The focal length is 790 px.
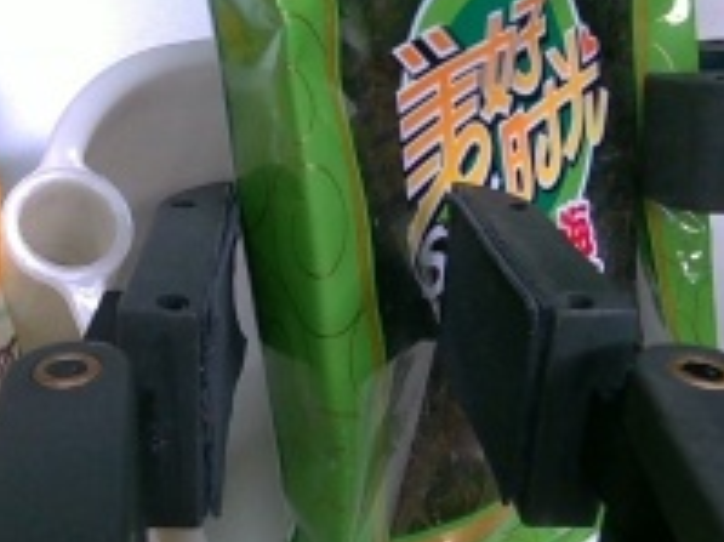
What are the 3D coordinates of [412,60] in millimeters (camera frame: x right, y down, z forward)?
(6, -27, 100)

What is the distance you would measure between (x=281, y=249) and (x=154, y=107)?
0.129 ft

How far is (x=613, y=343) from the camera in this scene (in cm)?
7.7

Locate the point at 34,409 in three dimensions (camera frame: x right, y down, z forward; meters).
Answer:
(-0.028, 0.012, 0.065)

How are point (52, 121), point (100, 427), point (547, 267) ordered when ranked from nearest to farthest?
point (100, 427)
point (547, 267)
point (52, 121)

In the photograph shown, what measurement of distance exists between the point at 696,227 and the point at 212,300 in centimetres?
10.4

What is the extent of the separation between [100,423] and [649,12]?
11.6 centimetres

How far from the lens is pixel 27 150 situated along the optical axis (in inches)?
5.56

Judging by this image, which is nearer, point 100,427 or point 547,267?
point 100,427

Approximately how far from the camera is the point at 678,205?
0.141 m

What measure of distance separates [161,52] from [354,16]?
0.036 metres

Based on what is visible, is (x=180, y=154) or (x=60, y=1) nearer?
(x=180, y=154)

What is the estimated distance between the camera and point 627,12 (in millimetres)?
134

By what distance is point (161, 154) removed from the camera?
12.6cm

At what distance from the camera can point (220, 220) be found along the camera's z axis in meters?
0.095

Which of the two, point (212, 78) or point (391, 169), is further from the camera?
point (212, 78)

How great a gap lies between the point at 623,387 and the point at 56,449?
0.168ft

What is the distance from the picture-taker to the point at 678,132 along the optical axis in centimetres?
13.8

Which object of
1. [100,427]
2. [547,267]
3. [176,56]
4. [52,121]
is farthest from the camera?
[52,121]

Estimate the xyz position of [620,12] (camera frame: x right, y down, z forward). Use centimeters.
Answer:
(4.2, -4.2, 13.2)

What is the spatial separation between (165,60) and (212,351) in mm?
54

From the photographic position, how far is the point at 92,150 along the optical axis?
10.7 cm

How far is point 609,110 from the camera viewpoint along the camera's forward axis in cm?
13.5
